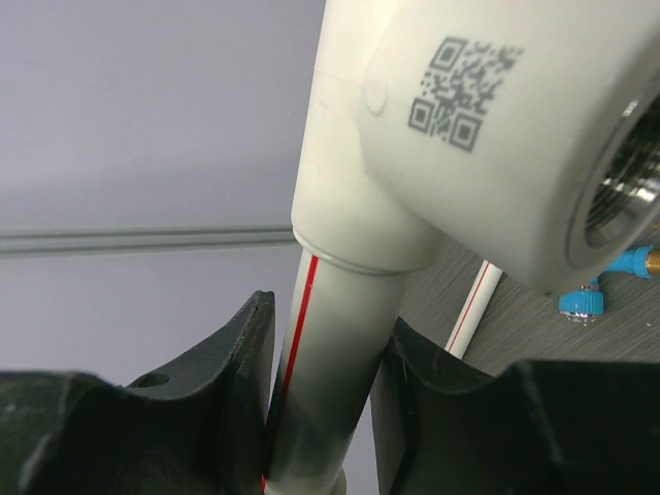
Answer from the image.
[INFO] the spot at (57, 41)/the spot at (244, 241) closer to camera: the spot at (57, 41)
[INFO] distant one of the spot at (231, 276), the spot at (551, 176): the spot at (231, 276)
[INFO] the spot at (234, 32) depth from viewpoint: 47.6 cm
